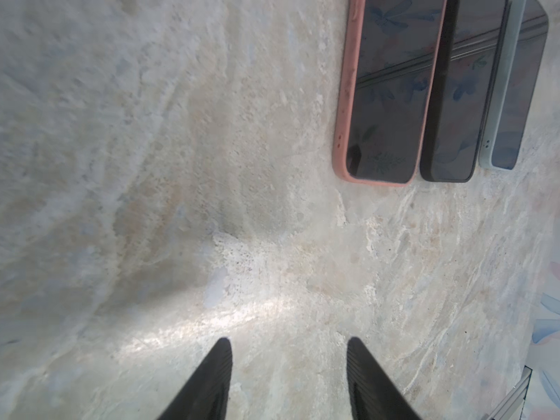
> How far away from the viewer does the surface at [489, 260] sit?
roughly 0.296 metres
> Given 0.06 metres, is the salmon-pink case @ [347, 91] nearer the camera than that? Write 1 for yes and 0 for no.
0
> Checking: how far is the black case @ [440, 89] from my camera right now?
roughly 0.176 metres
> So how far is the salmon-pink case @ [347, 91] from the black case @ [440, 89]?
roughly 0.097 metres
